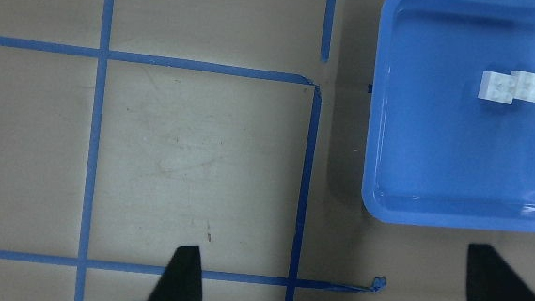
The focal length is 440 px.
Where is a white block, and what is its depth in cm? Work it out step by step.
Pixel: (497, 87)
Edges: (481, 83), (513, 90)
Apparent size = √((513 - 481)² + (90 - 83)²) = 33 px
Real size ≈ 3.4 cm
Depth = focal length × real size / apparent size = 440 × 3.4 / 33 = 45.3 cm
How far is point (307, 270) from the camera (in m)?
0.502
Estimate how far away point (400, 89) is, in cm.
48.7
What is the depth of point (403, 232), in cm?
50.5
